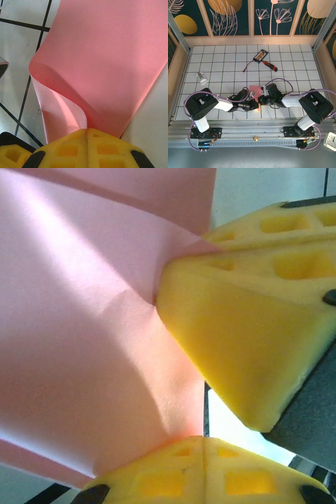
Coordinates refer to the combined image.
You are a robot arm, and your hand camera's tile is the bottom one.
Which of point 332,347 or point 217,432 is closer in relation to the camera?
point 332,347

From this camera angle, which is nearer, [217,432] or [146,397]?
[146,397]

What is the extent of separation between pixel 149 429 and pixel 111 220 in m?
0.05

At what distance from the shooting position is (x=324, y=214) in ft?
0.23

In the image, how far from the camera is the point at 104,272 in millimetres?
63

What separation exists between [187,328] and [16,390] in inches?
1.38

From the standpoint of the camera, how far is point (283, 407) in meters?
0.06

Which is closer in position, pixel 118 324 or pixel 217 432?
pixel 118 324

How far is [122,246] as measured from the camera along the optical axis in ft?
0.21

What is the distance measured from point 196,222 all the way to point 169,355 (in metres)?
0.04

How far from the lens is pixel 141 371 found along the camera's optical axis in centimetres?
7.6

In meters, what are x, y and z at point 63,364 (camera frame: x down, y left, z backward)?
(0.006, 0.020, -0.061)

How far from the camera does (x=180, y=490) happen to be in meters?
0.07

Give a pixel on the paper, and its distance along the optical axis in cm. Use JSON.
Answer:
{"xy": [57, 325], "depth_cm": 5.9}

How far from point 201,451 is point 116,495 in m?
0.03

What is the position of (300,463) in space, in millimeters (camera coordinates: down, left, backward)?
(94, -97, -212)

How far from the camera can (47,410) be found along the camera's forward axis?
60 millimetres

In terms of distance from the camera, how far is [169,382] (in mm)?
84
